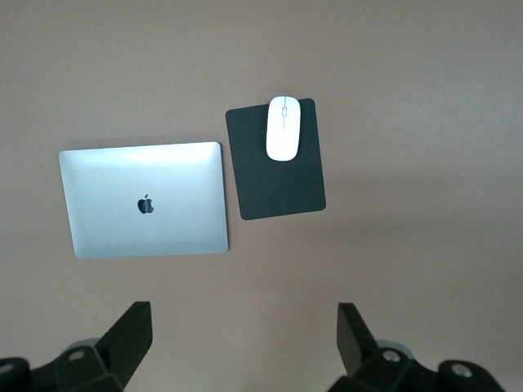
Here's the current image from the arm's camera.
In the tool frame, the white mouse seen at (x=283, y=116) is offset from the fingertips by 0.044m to the right, 0.172m up and 0.401m forward.
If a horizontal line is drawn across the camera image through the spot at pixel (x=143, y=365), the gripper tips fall above it.
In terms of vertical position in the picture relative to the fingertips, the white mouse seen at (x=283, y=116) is further up.
